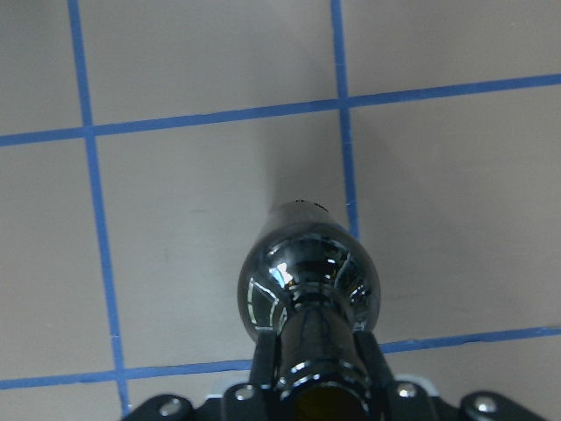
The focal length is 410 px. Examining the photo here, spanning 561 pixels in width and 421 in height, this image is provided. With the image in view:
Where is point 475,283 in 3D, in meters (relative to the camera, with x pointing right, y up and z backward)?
(0.185, -0.072, -0.393)

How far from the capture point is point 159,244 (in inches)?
15.35

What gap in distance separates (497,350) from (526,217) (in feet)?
0.439

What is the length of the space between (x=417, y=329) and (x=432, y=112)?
0.684 ft

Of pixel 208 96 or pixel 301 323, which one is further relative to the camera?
pixel 208 96

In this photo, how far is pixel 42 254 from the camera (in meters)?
0.391

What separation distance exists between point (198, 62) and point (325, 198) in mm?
173

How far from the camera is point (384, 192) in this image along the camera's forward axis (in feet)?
1.264

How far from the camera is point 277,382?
12.1cm

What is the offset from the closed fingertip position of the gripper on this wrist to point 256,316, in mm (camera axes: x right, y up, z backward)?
(-25, 8, -32)

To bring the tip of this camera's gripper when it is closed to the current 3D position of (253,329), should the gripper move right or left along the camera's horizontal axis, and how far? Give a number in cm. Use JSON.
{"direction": "left", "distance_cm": 2.7}

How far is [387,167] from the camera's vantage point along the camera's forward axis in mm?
383

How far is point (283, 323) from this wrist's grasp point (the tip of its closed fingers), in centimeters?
1.9

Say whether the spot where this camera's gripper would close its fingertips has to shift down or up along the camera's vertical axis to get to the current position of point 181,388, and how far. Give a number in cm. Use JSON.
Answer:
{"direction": "down", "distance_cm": 11.9}

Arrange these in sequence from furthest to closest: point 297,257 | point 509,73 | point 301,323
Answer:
point 509,73 → point 297,257 → point 301,323

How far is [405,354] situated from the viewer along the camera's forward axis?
1.309 ft

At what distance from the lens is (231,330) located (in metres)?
0.397

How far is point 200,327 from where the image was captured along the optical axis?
1.302ft

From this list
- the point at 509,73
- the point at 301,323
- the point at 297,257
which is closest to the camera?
the point at 301,323

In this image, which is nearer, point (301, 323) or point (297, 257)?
point (301, 323)

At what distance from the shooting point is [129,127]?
381mm

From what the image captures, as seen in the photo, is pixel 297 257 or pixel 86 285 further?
pixel 86 285

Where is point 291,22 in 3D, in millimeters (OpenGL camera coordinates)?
(7, 172, -372)

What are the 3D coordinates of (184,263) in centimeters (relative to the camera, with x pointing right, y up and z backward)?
(-9.6, -5.2, -39.1)

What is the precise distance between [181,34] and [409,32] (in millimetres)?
210

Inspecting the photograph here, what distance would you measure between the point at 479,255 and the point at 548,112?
14.8cm

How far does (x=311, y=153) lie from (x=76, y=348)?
0.299 meters
